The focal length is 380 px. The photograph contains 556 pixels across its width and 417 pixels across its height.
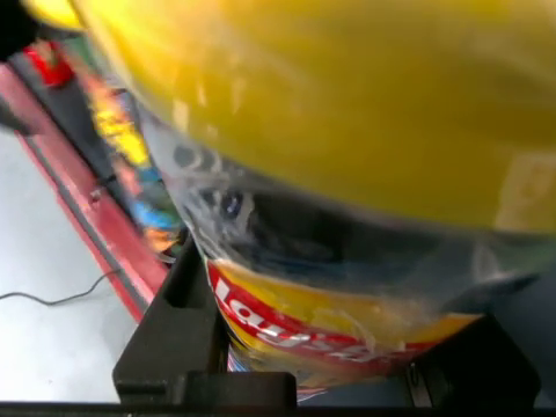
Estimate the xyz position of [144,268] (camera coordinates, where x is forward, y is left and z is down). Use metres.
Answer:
(0.313, 0.110, 0.049)

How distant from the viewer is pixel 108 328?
3.803ft

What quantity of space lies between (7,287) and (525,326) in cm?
144.9

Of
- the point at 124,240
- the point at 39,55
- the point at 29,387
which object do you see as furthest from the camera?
the point at 29,387

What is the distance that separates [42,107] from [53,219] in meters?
1.102

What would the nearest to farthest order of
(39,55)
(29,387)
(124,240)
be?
(124,240), (39,55), (29,387)

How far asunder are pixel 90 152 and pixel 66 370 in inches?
39.50

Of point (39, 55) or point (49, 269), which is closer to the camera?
point (39, 55)

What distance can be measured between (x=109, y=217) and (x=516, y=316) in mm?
342

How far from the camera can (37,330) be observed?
1167mm

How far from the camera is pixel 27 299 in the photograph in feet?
3.995

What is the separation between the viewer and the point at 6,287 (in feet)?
4.075

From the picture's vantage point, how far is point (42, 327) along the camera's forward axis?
1.173 meters

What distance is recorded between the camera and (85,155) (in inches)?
14.70

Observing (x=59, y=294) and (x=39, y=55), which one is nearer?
(x=39, y=55)

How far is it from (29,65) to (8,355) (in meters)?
1.052

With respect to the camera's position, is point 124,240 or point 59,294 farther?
point 59,294

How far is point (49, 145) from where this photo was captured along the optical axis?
404mm

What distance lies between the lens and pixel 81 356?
3.686 feet

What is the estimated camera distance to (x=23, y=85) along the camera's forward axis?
44.2 cm

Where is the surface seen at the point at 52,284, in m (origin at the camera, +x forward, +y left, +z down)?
(1.241, 0.740, 0.250)

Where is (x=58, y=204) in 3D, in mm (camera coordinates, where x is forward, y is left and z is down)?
(1393, 808, -14)

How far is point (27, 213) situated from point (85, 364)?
2.049 feet
